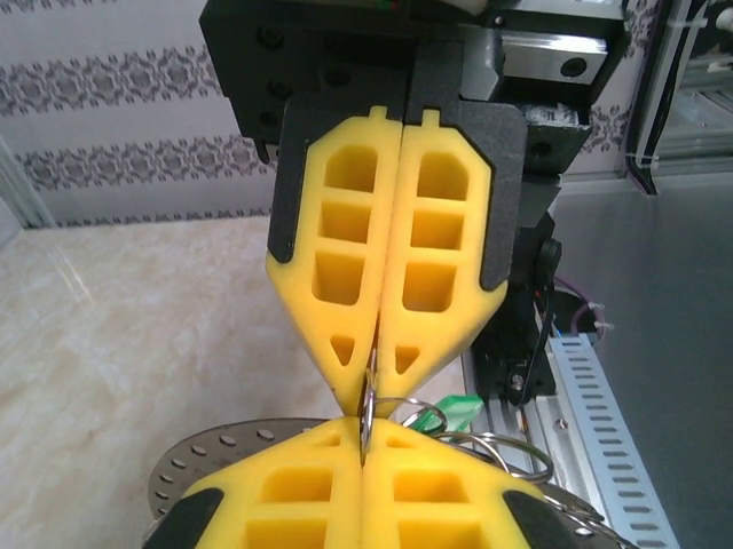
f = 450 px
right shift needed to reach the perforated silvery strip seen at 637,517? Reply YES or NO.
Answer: YES.
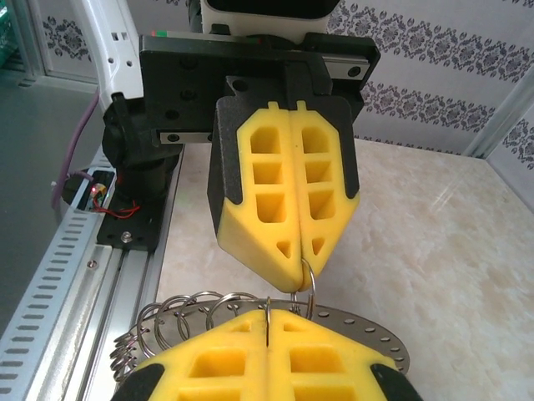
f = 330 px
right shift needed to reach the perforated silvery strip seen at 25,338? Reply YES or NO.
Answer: NO.
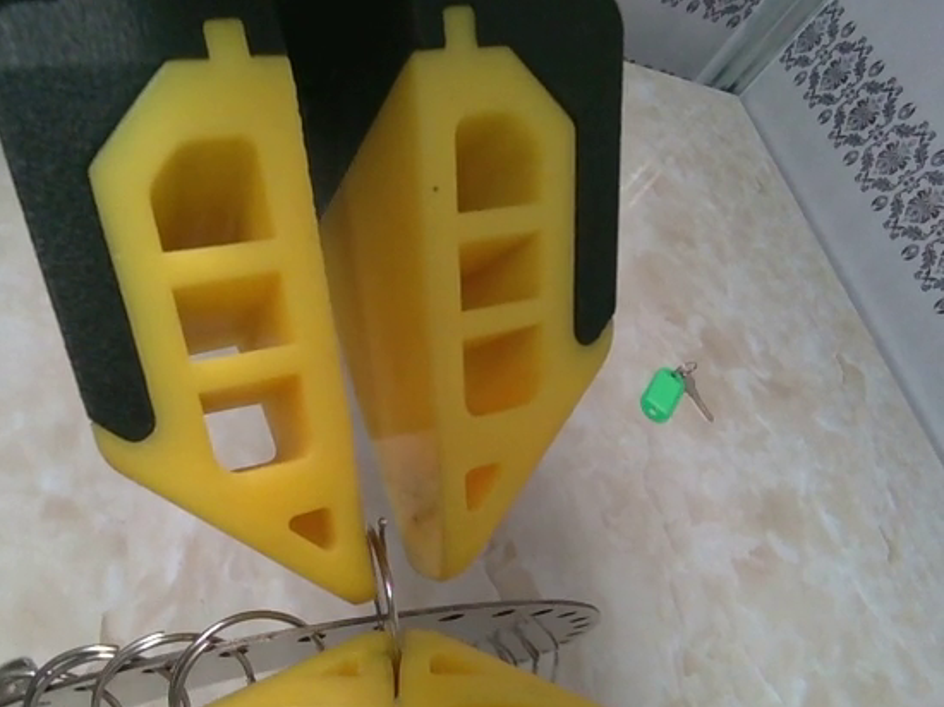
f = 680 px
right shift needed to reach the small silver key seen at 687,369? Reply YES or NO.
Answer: YES.
